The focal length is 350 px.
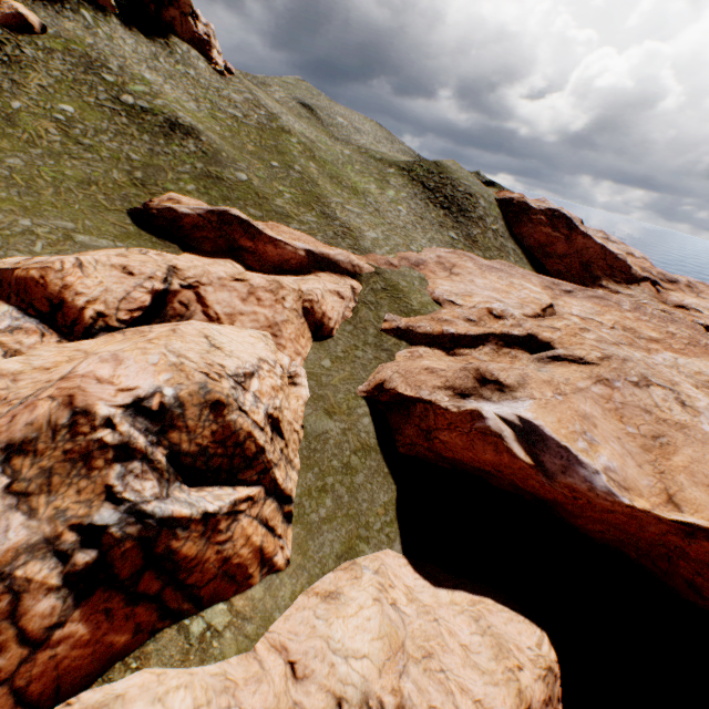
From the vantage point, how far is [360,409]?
22297 millimetres

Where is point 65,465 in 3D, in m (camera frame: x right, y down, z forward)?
(-8.57, 3.31, 10.53)

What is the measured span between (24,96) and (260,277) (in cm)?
2674

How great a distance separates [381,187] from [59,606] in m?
49.5

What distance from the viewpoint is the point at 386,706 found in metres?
11.0

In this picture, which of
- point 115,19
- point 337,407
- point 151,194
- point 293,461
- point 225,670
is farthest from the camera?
point 115,19

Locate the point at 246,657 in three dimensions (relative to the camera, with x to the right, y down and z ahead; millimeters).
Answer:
(-3666, 10283, 12031)

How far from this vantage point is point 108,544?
1011 cm

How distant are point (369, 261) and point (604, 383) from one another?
2075 centimetres

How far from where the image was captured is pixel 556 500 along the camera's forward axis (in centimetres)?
1833

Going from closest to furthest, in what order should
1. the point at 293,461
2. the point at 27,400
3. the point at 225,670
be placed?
the point at 225,670 < the point at 27,400 < the point at 293,461

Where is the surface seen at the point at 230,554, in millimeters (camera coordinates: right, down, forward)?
(-4505, 7293, 12930)

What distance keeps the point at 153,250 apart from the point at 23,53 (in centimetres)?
2651

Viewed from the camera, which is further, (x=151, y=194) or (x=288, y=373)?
(x=151, y=194)

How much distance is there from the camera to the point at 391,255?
35500 mm

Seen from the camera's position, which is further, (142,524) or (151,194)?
(151,194)

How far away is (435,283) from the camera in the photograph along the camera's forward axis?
35.0m

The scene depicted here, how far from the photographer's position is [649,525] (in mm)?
17234

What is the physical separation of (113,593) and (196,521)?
2.70m

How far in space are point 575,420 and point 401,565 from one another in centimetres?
1186

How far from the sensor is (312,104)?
70.9 meters

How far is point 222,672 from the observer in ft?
37.0

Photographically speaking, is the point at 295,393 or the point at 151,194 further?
the point at 151,194
